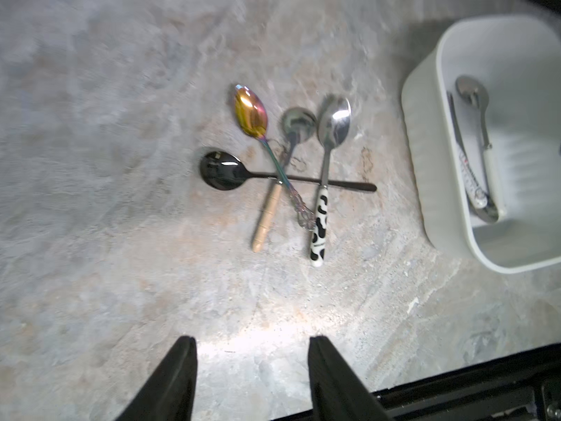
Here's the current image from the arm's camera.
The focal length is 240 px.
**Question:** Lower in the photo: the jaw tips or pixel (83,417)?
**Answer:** Pixel (83,417) is lower in the photo.

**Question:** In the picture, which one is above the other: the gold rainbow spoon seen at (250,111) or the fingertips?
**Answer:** In the picture, the gold rainbow spoon seen at (250,111) is above the fingertips.

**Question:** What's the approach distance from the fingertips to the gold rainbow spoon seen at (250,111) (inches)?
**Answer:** I'd say 8.6 in.

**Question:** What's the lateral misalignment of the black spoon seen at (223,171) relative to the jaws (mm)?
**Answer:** Estimate: 33 mm to the left.

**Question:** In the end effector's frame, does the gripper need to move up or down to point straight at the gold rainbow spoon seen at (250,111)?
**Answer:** In the end effector's frame, the vertical direction toward the gold rainbow spoon seen at (250,111) is up.

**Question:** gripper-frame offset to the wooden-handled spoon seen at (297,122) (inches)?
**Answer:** In the end effector's own frame, reaching the wooden-handled spoon seen at (297,122) takes a move of 2.1 in to the right, 2.1 in up and 9.3 in forward.

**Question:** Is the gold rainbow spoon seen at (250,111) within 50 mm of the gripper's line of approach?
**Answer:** no

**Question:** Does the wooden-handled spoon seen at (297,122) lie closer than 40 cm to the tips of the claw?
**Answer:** yes

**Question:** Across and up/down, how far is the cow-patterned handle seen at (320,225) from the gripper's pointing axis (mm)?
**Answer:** Move the gripper 78 mm to the right and 46 mm down.

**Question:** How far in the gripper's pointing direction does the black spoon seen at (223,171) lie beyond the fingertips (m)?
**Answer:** About 0.189 m along the axis.

